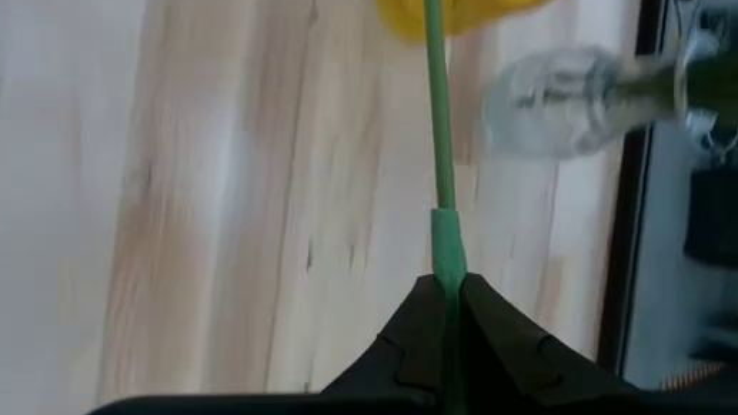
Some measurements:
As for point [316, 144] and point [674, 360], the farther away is point [674, 360].
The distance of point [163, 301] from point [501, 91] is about 238mm.
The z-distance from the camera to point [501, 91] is 306mm.
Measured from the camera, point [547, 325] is 379mm away.
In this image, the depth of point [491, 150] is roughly 333mm.
